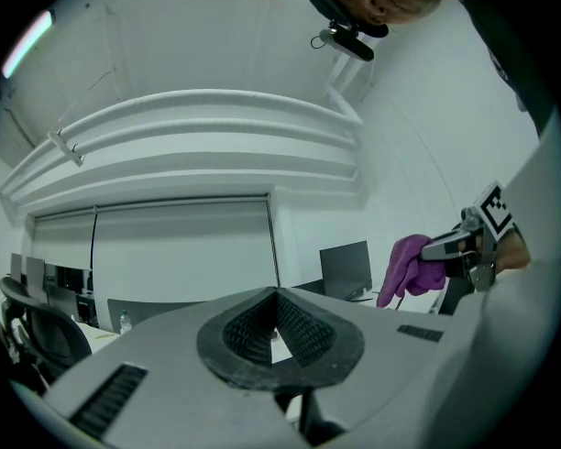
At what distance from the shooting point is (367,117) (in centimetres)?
126.3

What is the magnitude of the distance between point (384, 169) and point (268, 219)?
131.3cm

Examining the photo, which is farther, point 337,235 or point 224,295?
point 337,235

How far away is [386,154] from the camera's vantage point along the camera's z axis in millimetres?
1152

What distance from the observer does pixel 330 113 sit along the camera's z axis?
0.740 meters

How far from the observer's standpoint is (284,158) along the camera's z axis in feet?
3.714

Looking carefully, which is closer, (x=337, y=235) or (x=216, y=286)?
(x=216, y=286)

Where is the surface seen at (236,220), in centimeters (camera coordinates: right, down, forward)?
(-37.5, -3.5, 115.1)

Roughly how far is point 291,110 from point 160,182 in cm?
105.7

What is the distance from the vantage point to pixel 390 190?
1.161m

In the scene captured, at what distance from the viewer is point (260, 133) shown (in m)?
0.828

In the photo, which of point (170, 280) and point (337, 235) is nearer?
point (170, 280)

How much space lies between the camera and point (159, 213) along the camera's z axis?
94.7 cm

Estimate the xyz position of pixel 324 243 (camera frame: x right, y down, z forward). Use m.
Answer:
(0.372, 0.158, 1.125)

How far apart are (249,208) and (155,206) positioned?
33.99 inches

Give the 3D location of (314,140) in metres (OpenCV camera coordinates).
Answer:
(0.275, -0.657, 0.966)

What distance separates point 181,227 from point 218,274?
49.6cm

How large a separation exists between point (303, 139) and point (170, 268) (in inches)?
56.60

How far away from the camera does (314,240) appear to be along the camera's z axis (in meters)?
1.101

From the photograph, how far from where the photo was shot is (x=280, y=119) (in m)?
1.267

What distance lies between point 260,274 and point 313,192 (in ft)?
2.822
